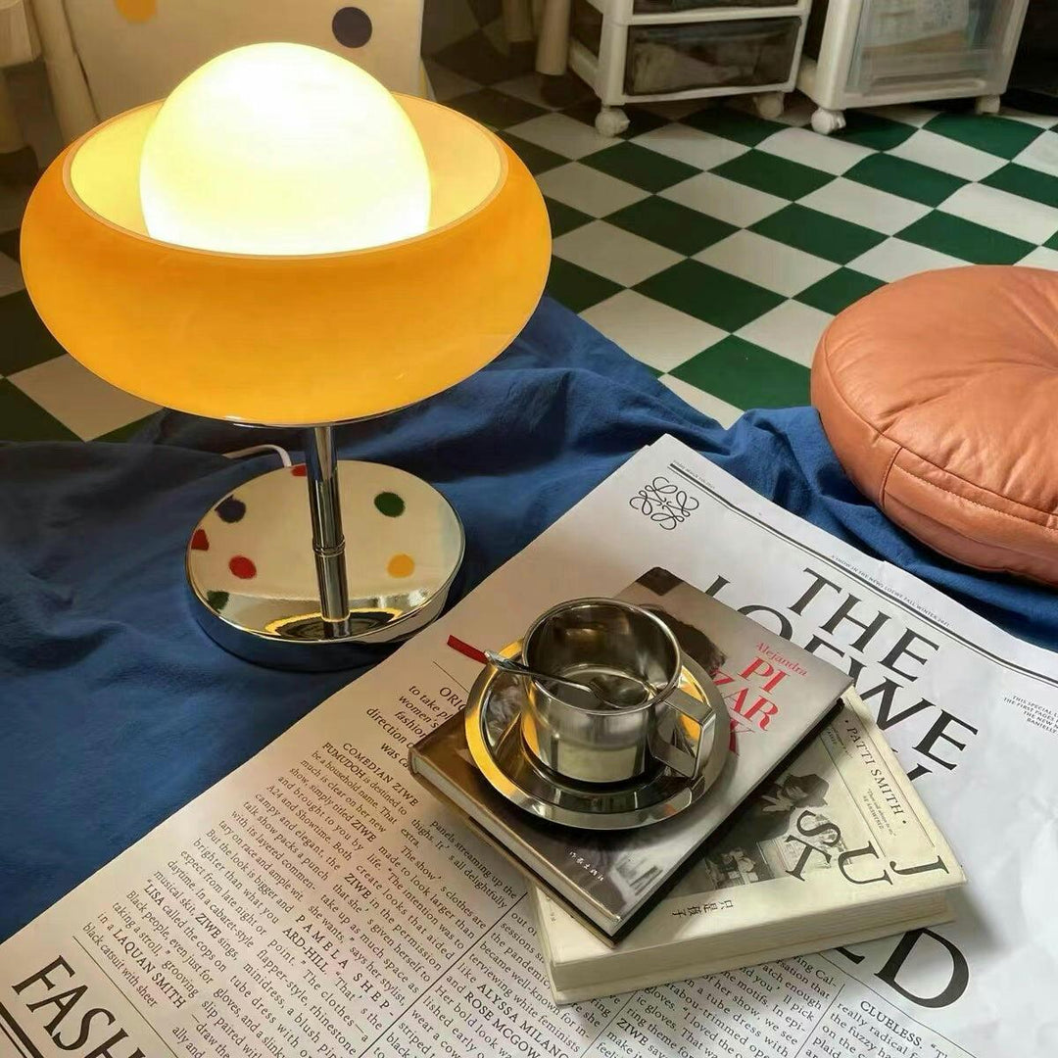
What's the stainless steel cup's width? Tell me briefly. Roughly 8.8cm.
Could a parallel gripper set to 20cm close around the stainless steel saucer? Yep
Hey, how wide's the table lamp? Tell me briefly. Roughly 22.9cm.
